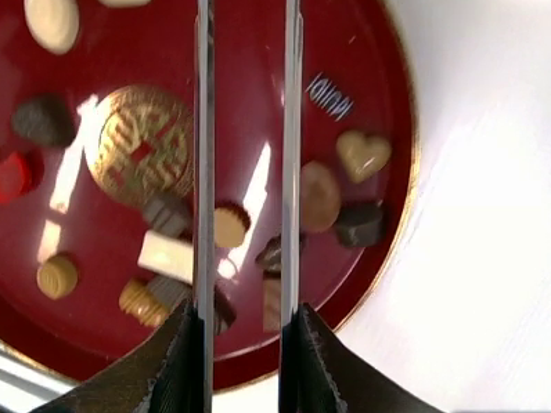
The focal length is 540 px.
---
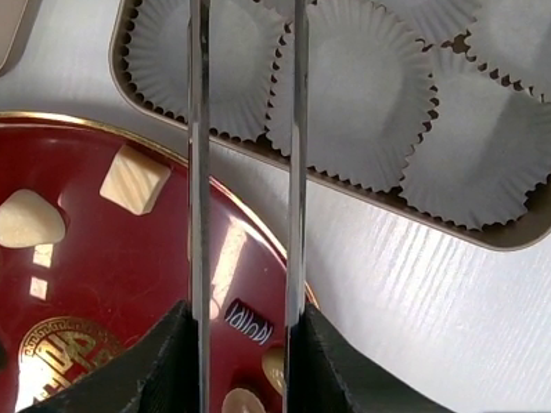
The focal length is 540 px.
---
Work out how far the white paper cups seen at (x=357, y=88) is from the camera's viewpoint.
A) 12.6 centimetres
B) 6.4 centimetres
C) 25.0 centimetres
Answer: C
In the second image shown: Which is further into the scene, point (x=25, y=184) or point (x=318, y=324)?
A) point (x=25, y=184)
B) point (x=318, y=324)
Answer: A
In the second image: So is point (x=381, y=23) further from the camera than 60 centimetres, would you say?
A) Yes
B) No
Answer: B
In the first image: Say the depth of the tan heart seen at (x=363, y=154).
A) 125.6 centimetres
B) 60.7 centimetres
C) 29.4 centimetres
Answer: C
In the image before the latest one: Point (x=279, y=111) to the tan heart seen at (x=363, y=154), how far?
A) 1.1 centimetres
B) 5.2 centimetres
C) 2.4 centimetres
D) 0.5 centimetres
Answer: B
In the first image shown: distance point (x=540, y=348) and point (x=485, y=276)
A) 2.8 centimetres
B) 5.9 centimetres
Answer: B
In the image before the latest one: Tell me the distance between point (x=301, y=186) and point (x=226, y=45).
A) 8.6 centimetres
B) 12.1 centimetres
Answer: A
